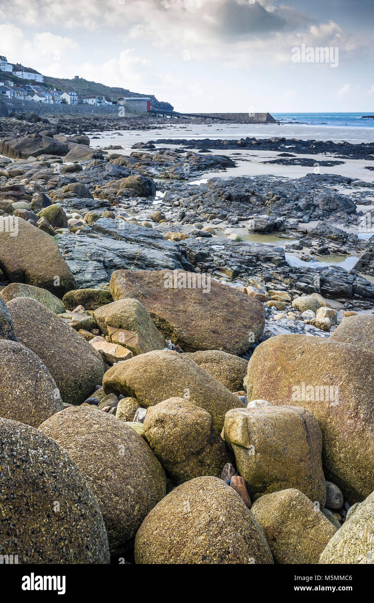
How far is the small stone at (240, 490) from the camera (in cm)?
296.7
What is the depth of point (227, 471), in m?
3.13
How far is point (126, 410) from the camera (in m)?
3.63
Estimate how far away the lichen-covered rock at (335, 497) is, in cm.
338.3
